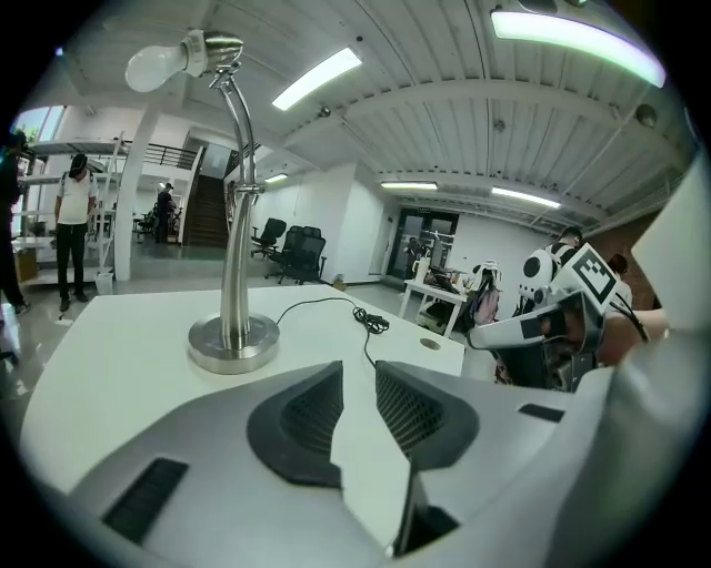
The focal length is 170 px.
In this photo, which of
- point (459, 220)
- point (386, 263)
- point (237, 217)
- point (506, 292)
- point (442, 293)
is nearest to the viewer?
point (237, 217)

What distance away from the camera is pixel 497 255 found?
11.492ft

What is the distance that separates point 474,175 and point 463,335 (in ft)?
9.54

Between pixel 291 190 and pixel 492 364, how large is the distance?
6004 millimetres

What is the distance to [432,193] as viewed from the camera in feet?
11.95

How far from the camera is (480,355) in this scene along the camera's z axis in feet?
6.28

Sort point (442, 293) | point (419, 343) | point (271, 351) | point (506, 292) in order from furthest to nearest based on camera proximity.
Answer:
1. point (506, 292)
2. point (442, 293)
3. point (419, 343)
4. point (271, 351)

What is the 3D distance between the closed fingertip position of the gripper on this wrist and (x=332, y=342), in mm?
254

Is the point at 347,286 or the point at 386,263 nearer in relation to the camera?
the point at 347,286

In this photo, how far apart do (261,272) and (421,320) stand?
331.3cm

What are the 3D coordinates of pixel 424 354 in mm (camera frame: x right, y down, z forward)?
(166, 175, 363)

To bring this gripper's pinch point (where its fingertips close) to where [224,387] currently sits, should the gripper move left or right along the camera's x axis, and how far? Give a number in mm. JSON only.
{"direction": "left", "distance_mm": 178}

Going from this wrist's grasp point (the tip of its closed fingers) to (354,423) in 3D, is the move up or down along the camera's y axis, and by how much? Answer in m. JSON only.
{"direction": "down", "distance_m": 0.129}

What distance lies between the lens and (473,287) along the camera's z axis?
1514 millimetres

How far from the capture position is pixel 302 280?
2.50 meters

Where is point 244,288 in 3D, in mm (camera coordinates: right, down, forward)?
(-165, 11, 224)

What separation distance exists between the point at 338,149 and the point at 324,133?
515 mm

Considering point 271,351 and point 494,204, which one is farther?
point 494,204

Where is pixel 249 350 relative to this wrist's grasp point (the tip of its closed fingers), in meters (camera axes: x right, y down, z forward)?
(-0.167, 0.050, 0.106)

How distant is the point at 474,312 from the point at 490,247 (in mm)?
3257

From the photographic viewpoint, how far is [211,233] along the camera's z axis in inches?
157.99

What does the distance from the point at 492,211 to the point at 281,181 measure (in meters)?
6.21

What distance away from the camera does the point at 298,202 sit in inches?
167.38

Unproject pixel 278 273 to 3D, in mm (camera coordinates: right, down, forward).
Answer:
(-1681, -178, 3463)

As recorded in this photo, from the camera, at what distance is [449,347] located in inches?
16.02

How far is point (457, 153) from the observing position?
2034mm

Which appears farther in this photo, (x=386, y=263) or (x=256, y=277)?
(x=386, y=263)
